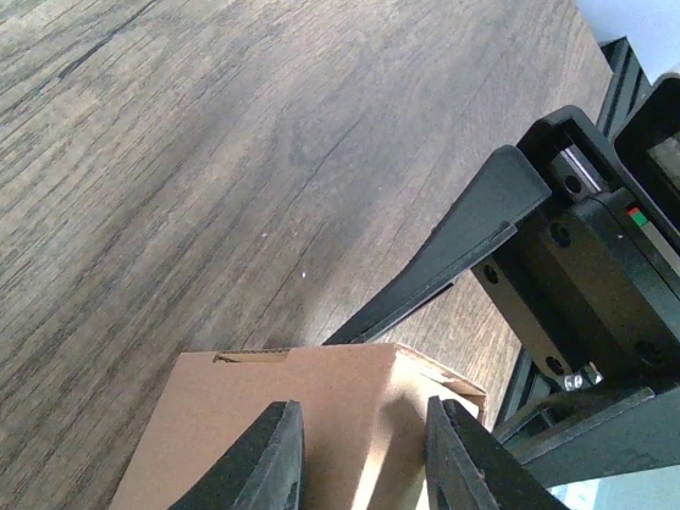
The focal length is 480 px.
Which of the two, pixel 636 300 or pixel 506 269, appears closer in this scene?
pixel 636 300

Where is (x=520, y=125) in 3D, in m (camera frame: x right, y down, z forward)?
(0.143, -0.103, 0.371)

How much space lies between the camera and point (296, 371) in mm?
115

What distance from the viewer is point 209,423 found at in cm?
14.1

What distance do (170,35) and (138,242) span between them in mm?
94

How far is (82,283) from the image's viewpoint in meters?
0.181

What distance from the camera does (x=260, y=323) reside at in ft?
0.724

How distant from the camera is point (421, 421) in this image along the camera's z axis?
3.76 inches

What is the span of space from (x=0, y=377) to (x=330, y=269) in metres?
0.141

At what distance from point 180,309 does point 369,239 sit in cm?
10.9

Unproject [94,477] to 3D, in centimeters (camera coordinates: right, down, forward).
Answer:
(-8.9, 8.1, 17.5)

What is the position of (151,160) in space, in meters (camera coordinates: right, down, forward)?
(-0.078, -0.039, 0.202)

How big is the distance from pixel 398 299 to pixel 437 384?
34 millimetres

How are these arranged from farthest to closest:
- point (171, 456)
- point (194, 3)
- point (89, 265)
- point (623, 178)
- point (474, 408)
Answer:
point (194, 3), point (89, 265), point (171, 456), point (623, 178), point (474, 408)

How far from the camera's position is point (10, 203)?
0.172m

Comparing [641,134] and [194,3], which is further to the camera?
[194,3]

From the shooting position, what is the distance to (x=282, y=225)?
23.4cm

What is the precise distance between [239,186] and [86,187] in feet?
0.208

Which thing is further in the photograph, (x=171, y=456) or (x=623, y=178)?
(x=171, y=456)

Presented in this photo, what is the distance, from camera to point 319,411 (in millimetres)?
101

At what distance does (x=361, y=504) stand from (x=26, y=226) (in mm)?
156

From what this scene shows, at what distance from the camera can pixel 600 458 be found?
0.378 ft

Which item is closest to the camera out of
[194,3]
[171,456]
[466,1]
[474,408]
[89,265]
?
[474,408]
